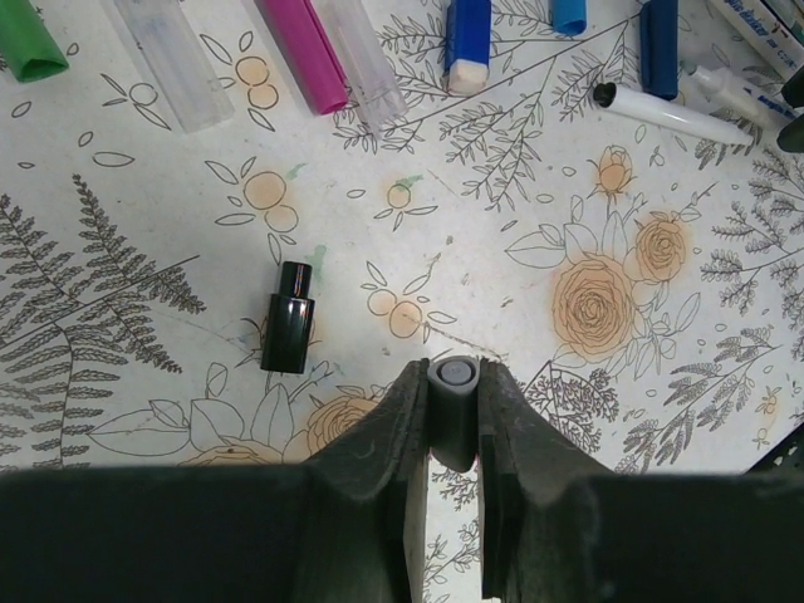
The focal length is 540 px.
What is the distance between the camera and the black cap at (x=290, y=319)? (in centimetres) around 16.0 cm
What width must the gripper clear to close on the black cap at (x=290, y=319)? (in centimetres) around 1.3 cm
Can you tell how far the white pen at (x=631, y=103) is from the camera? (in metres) around 0.211 m
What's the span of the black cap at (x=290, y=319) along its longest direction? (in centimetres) around 3.3 cm
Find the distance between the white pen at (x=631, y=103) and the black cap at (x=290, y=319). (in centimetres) around 15.2 cm
